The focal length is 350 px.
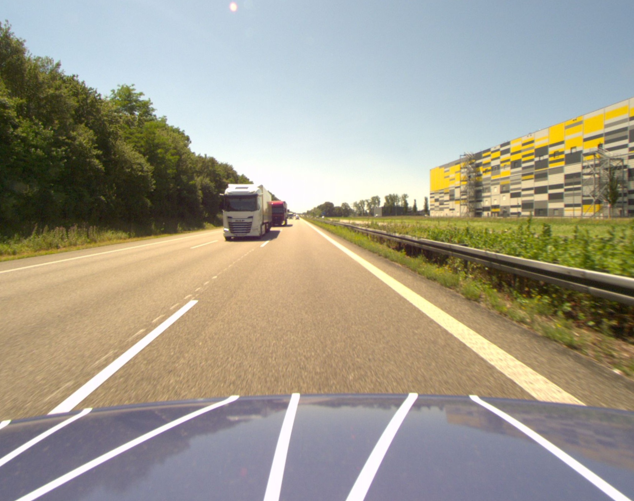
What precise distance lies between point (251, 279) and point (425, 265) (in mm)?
5146

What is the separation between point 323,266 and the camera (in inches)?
438

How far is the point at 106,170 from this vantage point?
31.4 metres

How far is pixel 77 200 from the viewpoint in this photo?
26137mm

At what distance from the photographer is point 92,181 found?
2923 centimetres

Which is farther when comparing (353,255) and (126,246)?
(126,246)

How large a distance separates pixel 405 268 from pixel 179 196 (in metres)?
46.6

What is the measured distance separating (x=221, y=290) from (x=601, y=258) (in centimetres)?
688

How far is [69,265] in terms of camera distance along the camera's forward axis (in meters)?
13.0

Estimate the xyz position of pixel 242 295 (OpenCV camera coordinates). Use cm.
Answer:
(-164, 93, 744)

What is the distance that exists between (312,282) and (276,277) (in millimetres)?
1200

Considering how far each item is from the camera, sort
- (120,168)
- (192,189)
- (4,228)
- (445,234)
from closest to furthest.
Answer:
(445,234), (4,228), (120,168), (192,189)

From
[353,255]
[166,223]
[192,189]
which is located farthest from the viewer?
[192,189]

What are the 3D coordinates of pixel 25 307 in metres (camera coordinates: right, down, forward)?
(-5.82, 1.12, 6.67)

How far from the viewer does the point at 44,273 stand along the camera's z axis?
10945 millimetres

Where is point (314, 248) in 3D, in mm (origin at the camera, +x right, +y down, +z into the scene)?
(-185, -119, 16594)

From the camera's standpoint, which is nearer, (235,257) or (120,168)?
(235,257)

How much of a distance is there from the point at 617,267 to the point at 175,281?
878 cm

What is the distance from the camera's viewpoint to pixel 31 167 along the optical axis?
2191 cm

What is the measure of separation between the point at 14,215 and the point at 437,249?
2378 cm

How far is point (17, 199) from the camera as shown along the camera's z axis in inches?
784

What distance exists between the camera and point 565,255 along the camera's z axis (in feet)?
18.5
